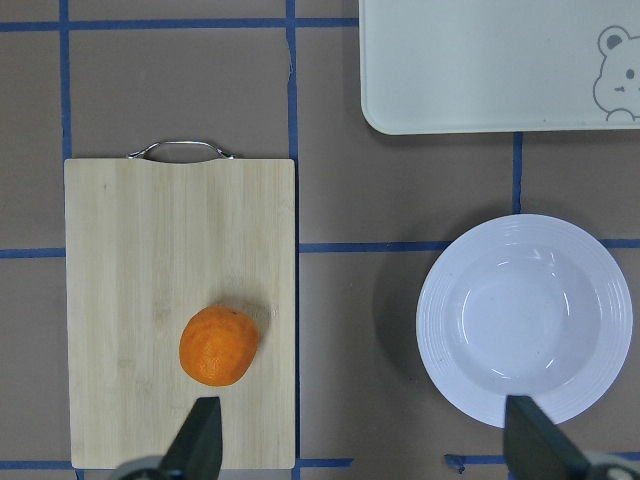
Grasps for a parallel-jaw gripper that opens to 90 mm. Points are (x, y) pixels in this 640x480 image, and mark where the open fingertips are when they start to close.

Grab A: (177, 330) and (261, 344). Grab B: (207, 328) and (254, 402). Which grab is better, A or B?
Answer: A

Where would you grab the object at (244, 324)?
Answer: [[183, 316], [256, 370]]

